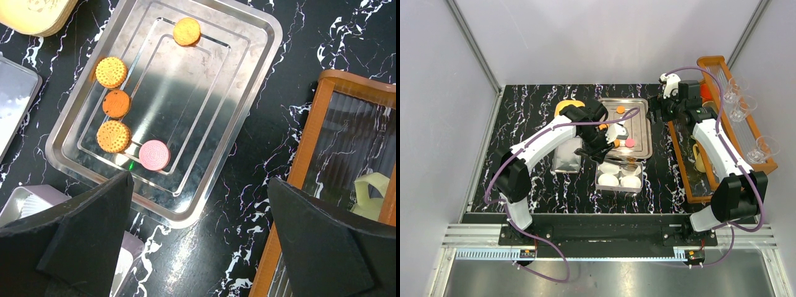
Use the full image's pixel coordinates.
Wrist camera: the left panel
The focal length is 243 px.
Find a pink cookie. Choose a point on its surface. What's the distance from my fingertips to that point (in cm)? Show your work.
Where the fingertips would meet: pixel (197, 182), depth ≈ 14.9 cm
Pink cookie: pixel (153, 155), depth ≈ 35.7 cm
Forward = object depth − fingertip depth = 35.7 − 14.9 = 20.8 cm
Right of the fingertips ≈ -6.7 cm
Down from the fingertips ≈ -1.4 cm
Distance = √(forward² + right² + down²) = √(20.8² + (-6.7)² + (-1.4)²) = 21.9 cm
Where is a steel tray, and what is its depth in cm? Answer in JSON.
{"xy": [256, 74], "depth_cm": 36.5}
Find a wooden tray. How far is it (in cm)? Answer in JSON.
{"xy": [307, 141], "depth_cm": 33.2}
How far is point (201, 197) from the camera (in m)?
0.35
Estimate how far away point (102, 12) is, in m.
0.39
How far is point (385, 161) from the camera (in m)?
0.34
